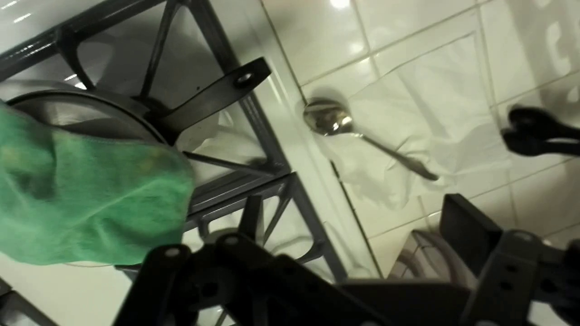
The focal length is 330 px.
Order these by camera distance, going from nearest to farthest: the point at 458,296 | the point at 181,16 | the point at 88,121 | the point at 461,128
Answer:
1. the point at 458,296
2. the point at 88,121
3. the point at 181,16
4. the point at 461,128

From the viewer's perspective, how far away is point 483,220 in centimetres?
12.9

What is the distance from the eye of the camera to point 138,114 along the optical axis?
0.267 meters

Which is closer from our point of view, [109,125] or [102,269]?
[109,125]

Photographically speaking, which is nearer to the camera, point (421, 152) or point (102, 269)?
point (421, 152)

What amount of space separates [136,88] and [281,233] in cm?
25.0

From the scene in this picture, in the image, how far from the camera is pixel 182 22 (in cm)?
31.9

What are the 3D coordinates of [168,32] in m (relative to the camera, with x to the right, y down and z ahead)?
(-0.119, -0.128, 0.321)

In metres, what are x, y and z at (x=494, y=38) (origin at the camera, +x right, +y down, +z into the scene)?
(0.209, -0.131, 0.344)

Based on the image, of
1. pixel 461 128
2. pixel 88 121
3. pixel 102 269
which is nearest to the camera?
pixel 88 121

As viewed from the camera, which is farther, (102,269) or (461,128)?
(102,269)

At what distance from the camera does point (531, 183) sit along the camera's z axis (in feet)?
1.396

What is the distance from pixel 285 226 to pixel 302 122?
5.94 inches

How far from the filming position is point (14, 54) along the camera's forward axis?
1.038 ft

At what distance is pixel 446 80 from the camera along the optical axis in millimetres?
356

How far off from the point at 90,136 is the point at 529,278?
0.907 ft

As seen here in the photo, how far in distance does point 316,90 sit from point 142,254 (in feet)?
0.756

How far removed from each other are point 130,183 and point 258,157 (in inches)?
6.51

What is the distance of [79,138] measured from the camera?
23.9cm

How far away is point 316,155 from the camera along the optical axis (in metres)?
0.391

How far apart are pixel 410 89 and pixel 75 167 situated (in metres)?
0.318

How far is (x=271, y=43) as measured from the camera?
33.1cm

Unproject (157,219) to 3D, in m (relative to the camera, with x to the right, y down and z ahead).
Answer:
(-0.112, 0.046, 0.279)
